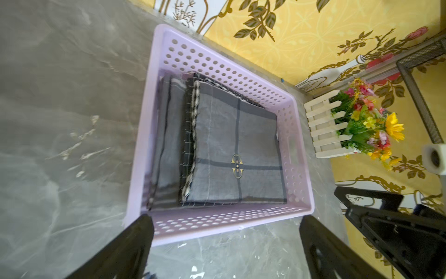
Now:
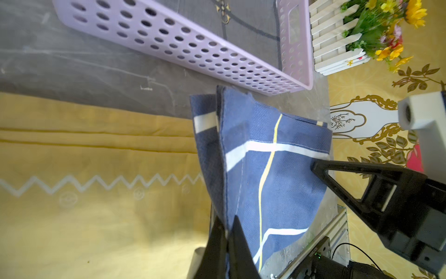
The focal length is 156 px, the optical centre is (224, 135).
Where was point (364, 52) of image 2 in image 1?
[357, 150]
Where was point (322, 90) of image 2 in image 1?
[325, 173]
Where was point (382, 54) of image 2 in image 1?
[374, 155]
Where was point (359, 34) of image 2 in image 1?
[351, 135]
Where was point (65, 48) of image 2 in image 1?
hidden
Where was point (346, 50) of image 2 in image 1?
[341, 146]
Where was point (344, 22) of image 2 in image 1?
[336, 122]
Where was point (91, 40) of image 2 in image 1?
hidden
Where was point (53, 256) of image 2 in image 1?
out of view
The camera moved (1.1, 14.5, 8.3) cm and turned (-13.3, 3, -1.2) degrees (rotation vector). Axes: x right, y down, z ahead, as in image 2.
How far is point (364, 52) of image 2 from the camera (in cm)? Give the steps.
Same point in image 1: (357, 150)
Lens distortion: small, but non-square pixels can throw off triangulation
Estimated depth: about 41.9 cm
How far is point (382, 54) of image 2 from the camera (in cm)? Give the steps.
Same point in image 1: (374, 155)
Lens distortion: small, but non-square pixels can throw off triangulation
Estimated depth: about 39.1 cm
